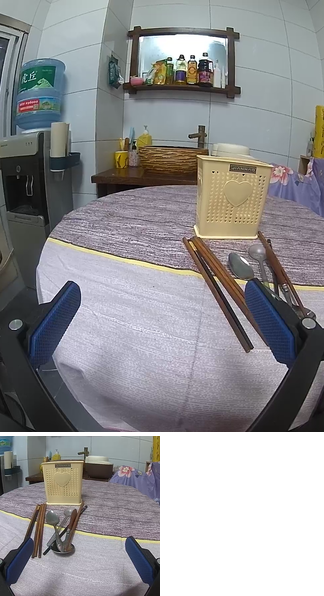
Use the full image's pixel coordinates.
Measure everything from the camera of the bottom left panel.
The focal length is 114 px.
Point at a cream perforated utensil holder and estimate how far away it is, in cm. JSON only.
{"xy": [63, 484], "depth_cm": 38.0}
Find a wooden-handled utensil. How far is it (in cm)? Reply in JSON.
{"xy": [70, 524], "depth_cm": 27.8}
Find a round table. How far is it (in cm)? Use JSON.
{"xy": [97, 570], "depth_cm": 16.7}
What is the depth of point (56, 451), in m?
1.309
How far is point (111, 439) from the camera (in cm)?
112.8
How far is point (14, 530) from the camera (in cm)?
25.9
